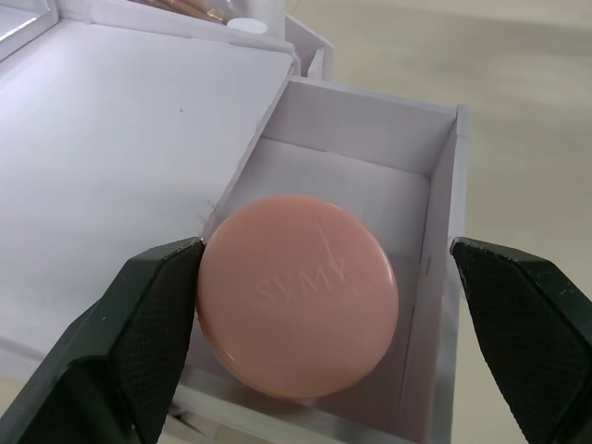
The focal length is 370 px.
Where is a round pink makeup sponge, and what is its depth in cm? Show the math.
Position in the image: (298, 294)
Endpoints: (297, 195), (297, 399)
Apparent size = 399 - 195 = 204 px
Actual size ≈ 4.9 cm
Distance = focal length · actual size / apparent size = 370 · 4.9 / 204 = 8.9 cm
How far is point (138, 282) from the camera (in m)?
0.071
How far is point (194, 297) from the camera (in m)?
0.095
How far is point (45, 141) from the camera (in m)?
0.137
